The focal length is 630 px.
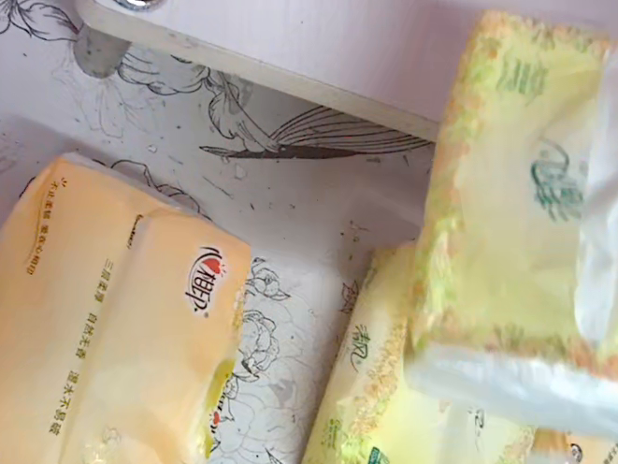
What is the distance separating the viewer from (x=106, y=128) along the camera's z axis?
28.9 centimetres

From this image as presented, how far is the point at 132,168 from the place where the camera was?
292 mm

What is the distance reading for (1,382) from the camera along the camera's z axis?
0.666 ft

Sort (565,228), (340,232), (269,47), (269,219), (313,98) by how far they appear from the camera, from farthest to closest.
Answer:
(340,232) > (269,219) > (313,98) > (269,47) > (565,228)

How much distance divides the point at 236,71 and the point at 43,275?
0.114 meters

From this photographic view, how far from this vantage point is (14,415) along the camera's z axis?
0.661 feet

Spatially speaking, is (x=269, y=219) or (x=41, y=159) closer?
(x=41, y=159)

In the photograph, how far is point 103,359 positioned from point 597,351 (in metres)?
0.155

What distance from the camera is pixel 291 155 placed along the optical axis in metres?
0.341

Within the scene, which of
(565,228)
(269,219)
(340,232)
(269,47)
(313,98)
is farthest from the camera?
(340,232)

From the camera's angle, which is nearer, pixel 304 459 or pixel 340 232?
pixel 304 459

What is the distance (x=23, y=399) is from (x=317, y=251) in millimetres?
173

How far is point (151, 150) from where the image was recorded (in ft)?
0.980

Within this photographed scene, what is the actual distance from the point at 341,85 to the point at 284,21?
36 mm

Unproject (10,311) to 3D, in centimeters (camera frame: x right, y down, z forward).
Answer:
(-10.8, 2.7, 21.1)

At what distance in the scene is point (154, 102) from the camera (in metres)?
0.305

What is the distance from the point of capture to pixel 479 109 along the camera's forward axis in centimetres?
20.8

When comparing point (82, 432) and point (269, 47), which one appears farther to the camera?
point (269, 47)

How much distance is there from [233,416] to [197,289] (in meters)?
0.076

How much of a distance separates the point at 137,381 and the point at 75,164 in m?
0.083

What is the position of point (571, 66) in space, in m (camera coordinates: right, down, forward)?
(0.080, -0.049, 0.218)

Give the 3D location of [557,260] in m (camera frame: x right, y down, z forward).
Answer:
(0.067, 0.007, 0.193)

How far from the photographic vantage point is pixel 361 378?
296mm
